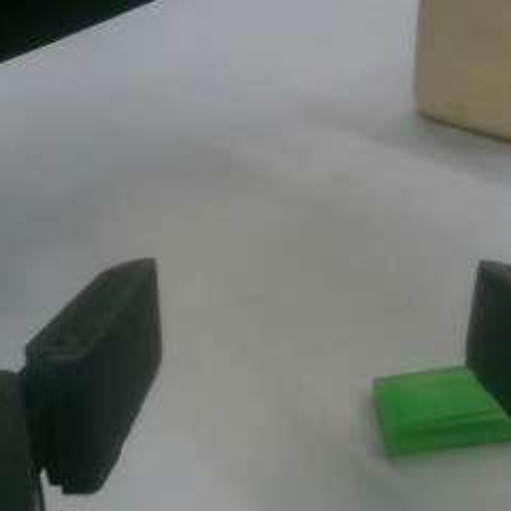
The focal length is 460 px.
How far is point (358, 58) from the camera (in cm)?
35.1
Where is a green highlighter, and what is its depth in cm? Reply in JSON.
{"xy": [439, 411], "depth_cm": 14.2}
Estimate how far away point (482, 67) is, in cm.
23.0
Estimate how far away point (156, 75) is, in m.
0.376
